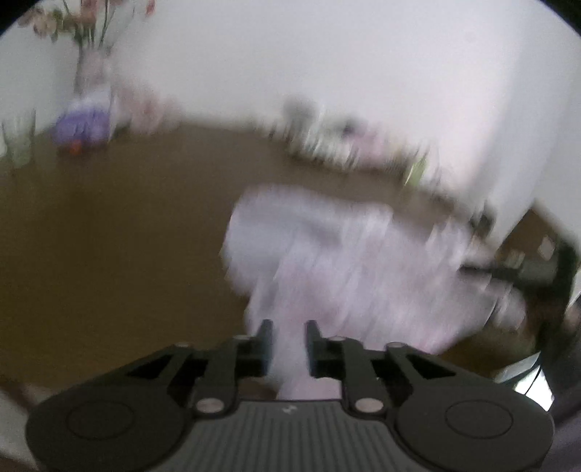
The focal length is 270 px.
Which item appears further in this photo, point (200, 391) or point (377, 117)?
point (377, 117)

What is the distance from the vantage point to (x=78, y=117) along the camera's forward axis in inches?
14.77

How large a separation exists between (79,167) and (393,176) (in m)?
0.827

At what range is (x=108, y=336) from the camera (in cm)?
18.6

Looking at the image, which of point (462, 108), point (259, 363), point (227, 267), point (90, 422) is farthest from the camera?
point (462, 108)

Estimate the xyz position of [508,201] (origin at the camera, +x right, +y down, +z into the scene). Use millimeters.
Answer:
(1124, -311, 1036)

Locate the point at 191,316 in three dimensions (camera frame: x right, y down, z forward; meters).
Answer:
(-0.090, 0.050, 0.231)

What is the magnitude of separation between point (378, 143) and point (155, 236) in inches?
26.75

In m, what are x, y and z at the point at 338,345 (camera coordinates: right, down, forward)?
(0.019, 0.033, 0.103)

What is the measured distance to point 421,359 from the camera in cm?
8.3

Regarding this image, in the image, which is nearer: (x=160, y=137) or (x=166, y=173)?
(x=166, y=173)

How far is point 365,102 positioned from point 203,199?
2.160 ft

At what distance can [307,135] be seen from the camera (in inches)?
23.71

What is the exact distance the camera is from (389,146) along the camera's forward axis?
2.697ft

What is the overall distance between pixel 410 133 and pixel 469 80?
0.352 meters

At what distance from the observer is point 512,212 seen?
3.567 feet

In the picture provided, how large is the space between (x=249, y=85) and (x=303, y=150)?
0.992 ft

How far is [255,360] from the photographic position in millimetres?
94

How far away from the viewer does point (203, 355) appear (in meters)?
0.090

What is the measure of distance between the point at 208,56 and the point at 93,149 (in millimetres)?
424

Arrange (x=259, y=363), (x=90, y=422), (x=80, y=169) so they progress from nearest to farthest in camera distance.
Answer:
(x=90, y=422) → (x=259, y=363) → (x=80, y=169)

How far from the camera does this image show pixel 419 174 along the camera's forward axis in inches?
30.89
